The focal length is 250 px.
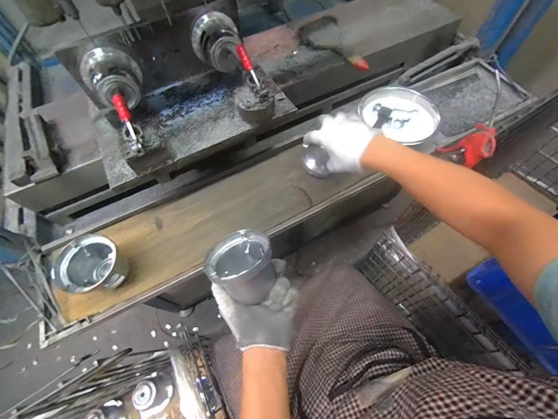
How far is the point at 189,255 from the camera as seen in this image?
0.490 m

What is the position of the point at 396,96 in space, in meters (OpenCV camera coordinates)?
(0.273, -0.261, 0.583)

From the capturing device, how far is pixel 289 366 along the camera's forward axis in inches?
20.34

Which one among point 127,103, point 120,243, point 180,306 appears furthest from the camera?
point 180,306

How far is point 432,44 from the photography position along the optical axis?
2.646 ft

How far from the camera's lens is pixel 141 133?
0.375 meters

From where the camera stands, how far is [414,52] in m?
0.858

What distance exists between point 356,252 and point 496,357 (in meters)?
0.648

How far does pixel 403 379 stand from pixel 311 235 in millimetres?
819

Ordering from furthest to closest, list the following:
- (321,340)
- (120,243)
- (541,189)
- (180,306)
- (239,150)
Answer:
1. (541,189)
2. (180,306)
3. (239,150)
4. (321,340)
5. (120,243)

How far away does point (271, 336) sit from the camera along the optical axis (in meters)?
0.334

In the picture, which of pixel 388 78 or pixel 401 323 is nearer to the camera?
pixel 401 323

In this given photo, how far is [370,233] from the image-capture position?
1.191 meters

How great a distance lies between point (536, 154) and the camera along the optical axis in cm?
110.9

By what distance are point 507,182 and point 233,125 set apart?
1.450 metres

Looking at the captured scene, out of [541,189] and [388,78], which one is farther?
[541,189]

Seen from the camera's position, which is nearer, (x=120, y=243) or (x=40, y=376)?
(x=120, y=243)

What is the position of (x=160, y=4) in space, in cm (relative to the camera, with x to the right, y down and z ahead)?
(-19.5, -33.5, 41.3)

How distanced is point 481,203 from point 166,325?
3.957 ft

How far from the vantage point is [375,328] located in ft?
1.715

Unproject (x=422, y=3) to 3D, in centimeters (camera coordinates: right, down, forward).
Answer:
(42.1, -60.5, 74.0)

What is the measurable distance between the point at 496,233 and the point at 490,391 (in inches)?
7.22

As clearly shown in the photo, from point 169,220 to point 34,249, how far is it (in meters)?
0.244
